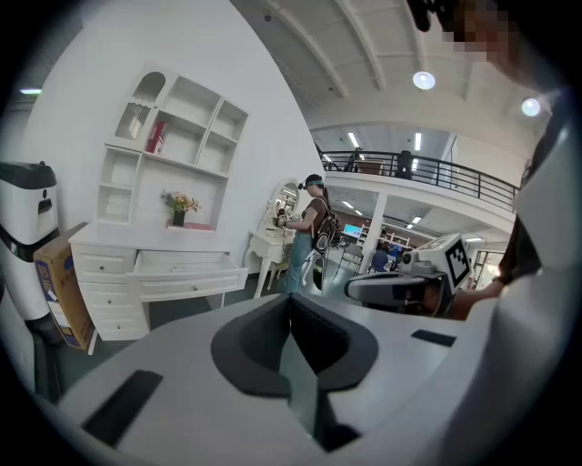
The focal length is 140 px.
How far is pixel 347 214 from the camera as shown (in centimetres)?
555.3

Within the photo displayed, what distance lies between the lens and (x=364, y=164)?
12.707 feet

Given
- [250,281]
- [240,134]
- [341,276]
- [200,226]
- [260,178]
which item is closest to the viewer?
[240,134]

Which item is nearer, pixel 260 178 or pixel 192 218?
pixel 192 218

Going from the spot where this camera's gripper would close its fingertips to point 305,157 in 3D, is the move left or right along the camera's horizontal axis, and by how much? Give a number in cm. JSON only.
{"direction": "right", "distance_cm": 23.2}

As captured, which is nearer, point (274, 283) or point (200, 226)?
point (200, 226)

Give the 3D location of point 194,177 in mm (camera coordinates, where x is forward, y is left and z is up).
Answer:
(1064, 877, 477)

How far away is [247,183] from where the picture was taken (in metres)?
1.48

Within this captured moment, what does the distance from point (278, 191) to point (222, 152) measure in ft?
2.77

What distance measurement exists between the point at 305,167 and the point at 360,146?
4.92 m

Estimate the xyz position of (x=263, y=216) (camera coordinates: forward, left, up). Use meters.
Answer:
(1.773, 0.350, 0.182)

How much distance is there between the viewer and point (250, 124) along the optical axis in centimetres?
125.5

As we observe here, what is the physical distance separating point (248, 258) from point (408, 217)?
17.985ft

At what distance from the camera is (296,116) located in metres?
1.64

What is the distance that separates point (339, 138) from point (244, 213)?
20.550 feet

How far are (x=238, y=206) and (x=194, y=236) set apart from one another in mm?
666

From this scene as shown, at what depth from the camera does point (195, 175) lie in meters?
1.06

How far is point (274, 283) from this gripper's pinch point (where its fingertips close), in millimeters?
2024

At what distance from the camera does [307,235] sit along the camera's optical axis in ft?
4.66

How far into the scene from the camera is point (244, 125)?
1.02 meters

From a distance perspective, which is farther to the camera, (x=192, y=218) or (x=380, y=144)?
(x=380, y=144)

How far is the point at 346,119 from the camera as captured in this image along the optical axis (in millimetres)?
3980

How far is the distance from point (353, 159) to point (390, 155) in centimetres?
118.6

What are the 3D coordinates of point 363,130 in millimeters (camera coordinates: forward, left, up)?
(4316, -2879, 3909)

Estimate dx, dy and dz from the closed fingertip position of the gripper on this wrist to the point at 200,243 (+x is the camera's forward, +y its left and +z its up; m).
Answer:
(0.736, 0.623, -0.040)

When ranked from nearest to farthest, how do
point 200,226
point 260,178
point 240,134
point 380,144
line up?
point 240,134 < point 200,226 < point 260,178 < point 380,144

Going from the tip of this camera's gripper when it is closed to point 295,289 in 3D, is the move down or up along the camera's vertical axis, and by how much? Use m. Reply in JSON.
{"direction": "down", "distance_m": 0.664}
